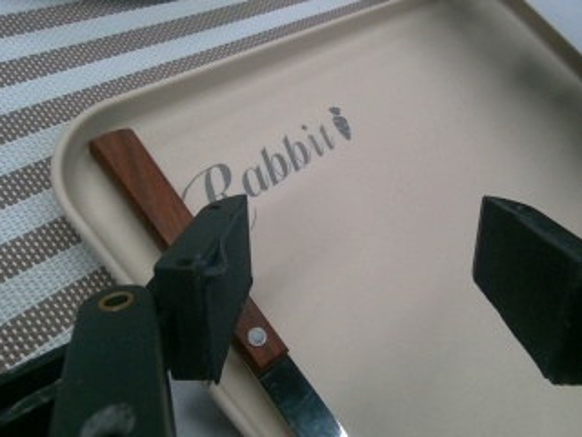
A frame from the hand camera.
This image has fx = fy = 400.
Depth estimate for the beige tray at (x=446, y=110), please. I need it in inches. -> 9.2
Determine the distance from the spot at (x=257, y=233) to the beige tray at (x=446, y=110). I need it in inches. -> 5.9
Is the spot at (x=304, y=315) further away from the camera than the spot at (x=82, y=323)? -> Yep.
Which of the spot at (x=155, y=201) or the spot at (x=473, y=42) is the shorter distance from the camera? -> spot at (x=155, y=201)
